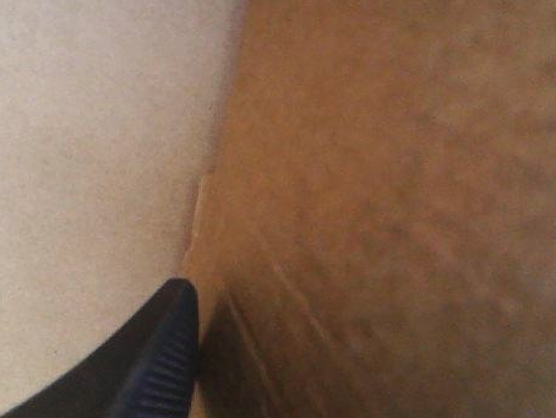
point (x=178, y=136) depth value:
0.144 metres
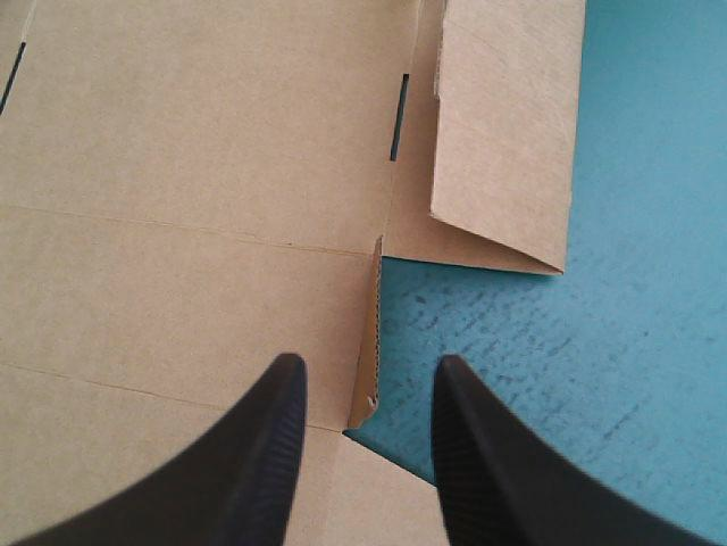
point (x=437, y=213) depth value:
0.258 metres
